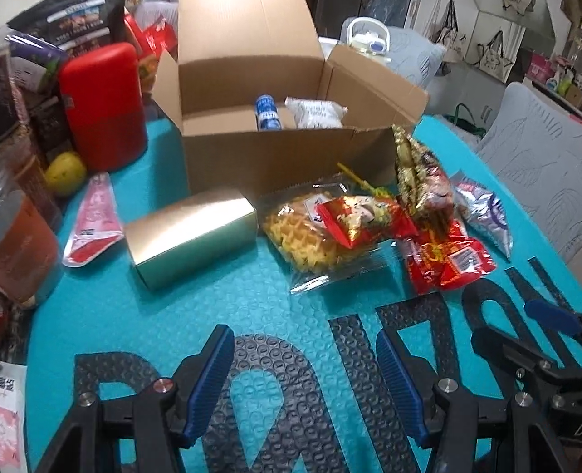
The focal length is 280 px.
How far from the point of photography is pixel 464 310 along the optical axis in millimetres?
209

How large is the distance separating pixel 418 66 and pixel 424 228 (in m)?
0.581

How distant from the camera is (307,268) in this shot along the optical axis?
8.17 inches

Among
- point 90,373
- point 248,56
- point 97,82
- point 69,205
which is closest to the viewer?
point 90,373

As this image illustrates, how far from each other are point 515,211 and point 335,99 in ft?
1.083

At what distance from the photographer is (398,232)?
0.619 ft

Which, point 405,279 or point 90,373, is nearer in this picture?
point 90,373

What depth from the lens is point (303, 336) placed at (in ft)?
0.606

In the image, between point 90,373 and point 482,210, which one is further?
point 482,210

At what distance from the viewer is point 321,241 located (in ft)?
0.681

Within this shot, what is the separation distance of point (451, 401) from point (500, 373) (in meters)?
0.181

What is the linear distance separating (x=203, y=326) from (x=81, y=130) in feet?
0.887

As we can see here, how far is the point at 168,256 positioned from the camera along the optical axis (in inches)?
7.27

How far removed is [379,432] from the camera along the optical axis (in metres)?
0.139

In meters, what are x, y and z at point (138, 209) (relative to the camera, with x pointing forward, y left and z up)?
(0.254, 0.156, 0.029)

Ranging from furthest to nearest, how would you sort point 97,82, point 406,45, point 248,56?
point 406,45, point 248,56, point 97,82

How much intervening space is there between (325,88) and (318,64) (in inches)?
1.78

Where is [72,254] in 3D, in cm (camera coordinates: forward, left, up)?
(19.8, 20.2, -1.2)

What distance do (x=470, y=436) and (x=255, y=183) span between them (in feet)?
0.775

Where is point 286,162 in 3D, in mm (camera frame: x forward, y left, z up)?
(238, 4, 65)

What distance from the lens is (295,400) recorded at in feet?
0.502

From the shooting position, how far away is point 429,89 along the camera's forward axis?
179.9 centimetres

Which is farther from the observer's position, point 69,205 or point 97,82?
point 69,205
